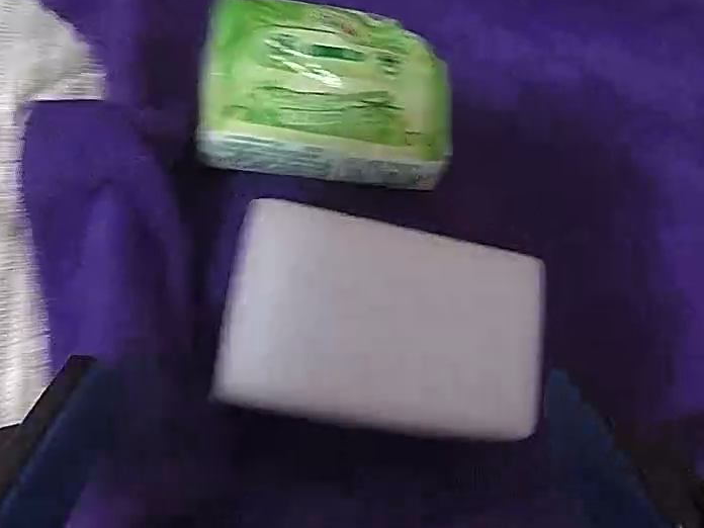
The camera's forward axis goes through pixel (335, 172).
> In cm, what is the displacement from the camera's optical center to the green packet? Use the axes x right, y down, z forward.
(-0.8, -3.2, 17.8)
